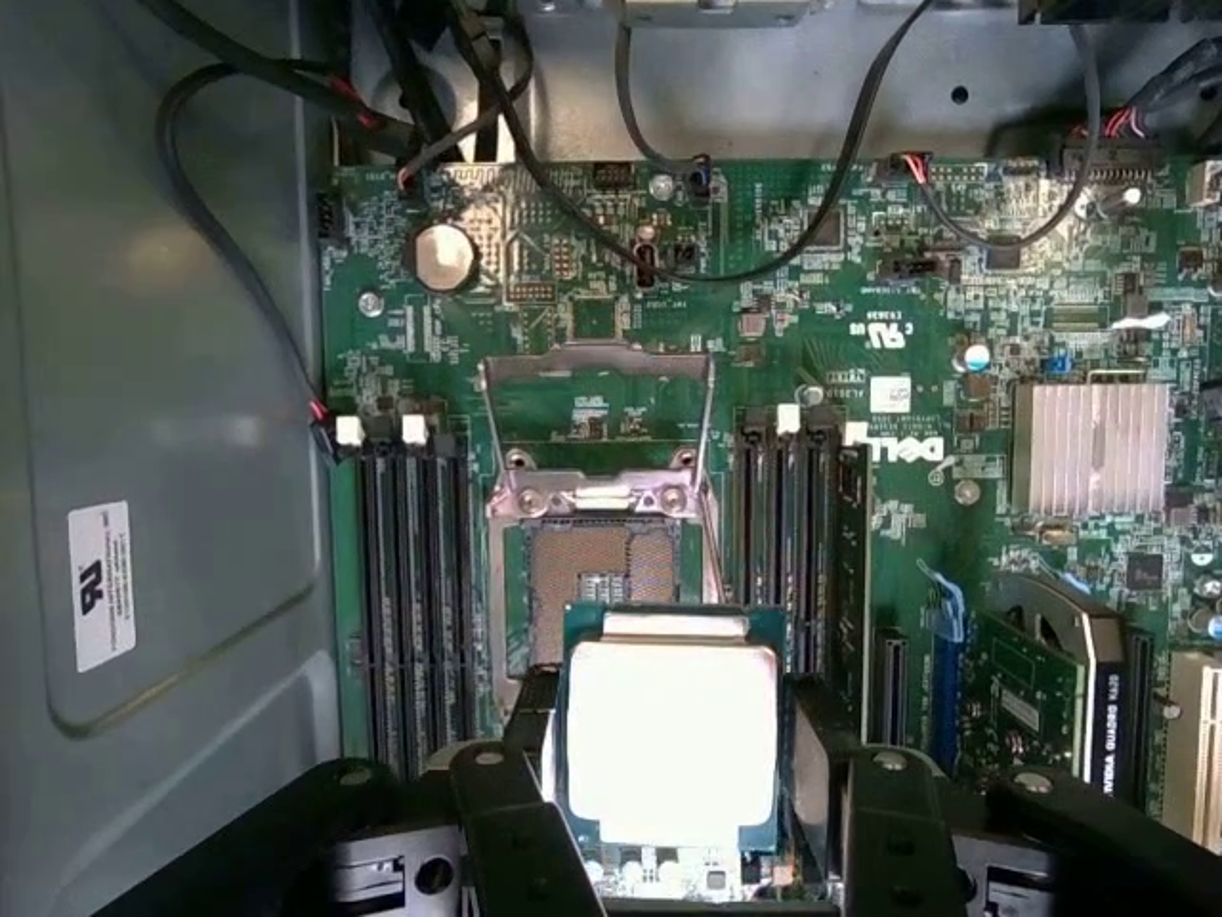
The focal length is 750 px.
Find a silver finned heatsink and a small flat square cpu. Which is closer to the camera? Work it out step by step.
Silver finned heatsink: at (1089, 447), depth ≈ 23.3 cm
Small flat square cpu: at (673, 734), depth ≈ 13.5 cm
Compare the depths: 13.5 < 23.3
Answer: small flat square cpu
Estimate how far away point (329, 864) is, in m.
0.086
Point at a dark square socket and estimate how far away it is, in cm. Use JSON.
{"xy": [594, 570], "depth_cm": 24.8}
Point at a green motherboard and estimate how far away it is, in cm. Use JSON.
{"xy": [917, 325], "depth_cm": 24.3}
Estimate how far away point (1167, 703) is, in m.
0.245
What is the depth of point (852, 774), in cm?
9.8
